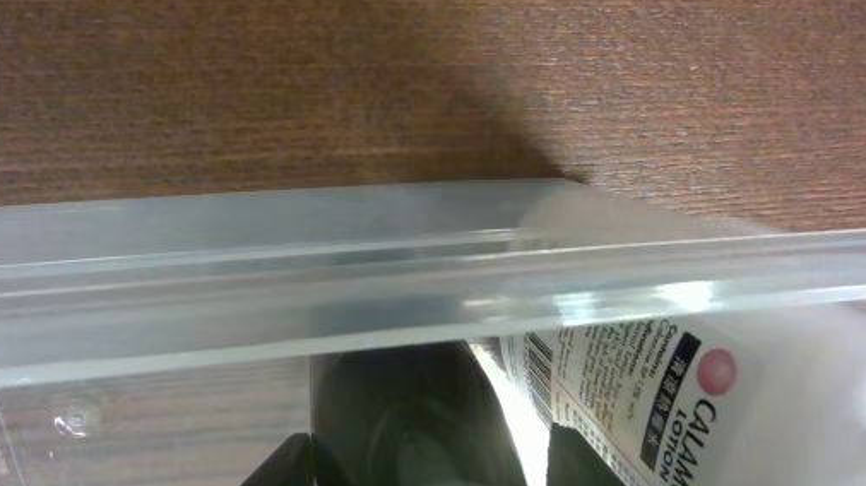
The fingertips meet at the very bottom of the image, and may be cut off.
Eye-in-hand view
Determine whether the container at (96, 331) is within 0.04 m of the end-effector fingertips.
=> no
